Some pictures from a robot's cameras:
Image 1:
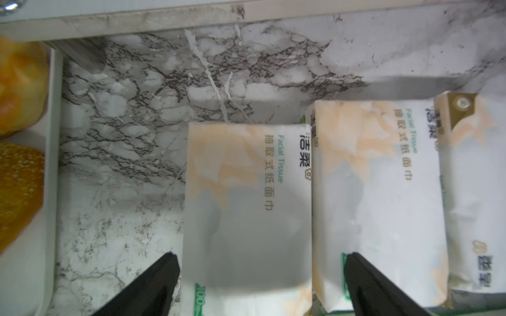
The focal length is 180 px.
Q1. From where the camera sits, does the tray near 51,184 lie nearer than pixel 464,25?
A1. yes

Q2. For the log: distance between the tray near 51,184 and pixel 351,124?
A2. 24.4 centimetres

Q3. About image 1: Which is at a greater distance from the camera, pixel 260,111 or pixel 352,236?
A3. pixel 260,111

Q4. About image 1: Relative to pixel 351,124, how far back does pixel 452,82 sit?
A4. 5.9 centimetres

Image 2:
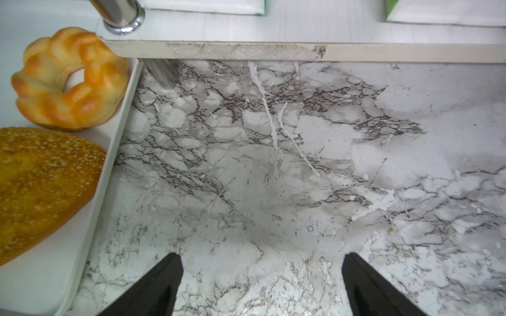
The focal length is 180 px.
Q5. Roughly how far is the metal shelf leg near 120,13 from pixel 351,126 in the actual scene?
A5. 20.3 centimetres

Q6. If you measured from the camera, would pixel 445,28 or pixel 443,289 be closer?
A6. pixel 445,28

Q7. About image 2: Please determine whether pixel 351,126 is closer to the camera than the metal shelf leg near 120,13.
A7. no

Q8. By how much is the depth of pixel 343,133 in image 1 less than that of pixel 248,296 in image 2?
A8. 2.7 centimetres

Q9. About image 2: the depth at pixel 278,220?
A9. 15.7 centimetres

